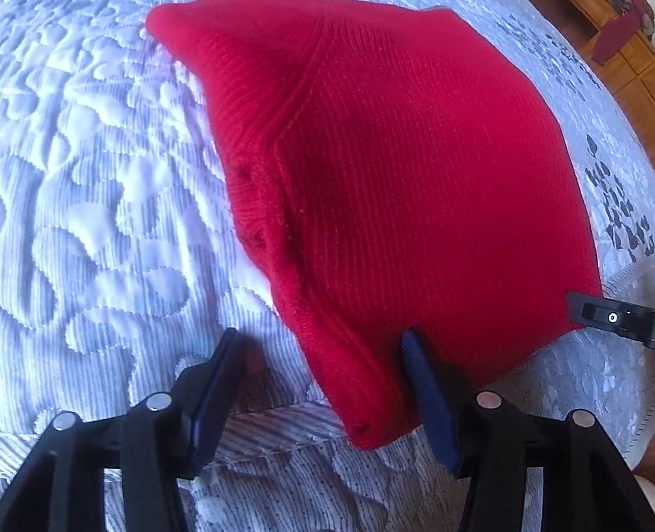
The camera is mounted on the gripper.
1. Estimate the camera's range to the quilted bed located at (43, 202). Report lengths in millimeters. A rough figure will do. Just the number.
102
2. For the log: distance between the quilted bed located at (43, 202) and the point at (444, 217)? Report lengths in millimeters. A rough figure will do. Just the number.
171
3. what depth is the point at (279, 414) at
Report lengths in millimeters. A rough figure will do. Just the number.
113
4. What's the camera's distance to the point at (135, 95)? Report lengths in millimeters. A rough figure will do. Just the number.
135
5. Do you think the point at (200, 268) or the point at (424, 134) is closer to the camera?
point at (200, 268)
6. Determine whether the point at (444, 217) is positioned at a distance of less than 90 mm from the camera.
no
